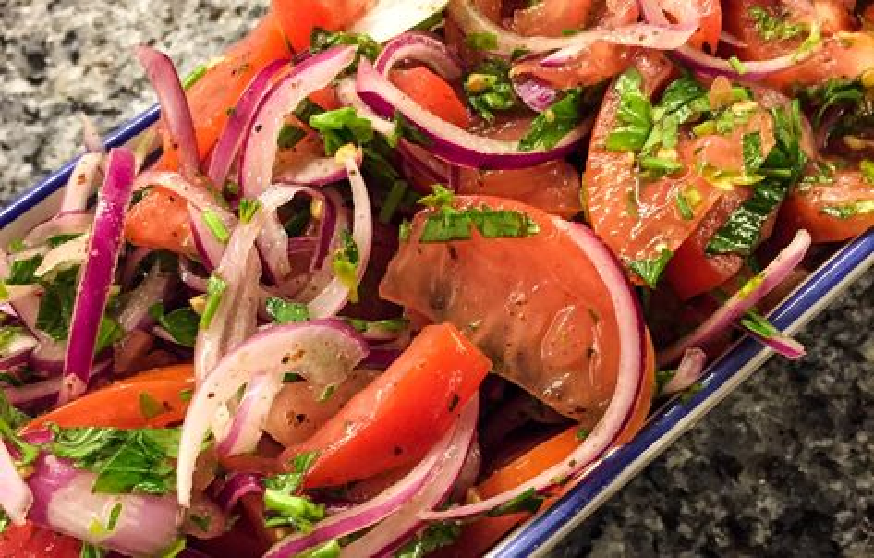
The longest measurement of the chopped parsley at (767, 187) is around 3.6 centimetres.
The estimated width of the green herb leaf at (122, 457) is 1.3 centimetres.
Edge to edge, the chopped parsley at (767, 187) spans 1.2 centimetres.
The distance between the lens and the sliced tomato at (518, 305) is 39.6 centimetres.
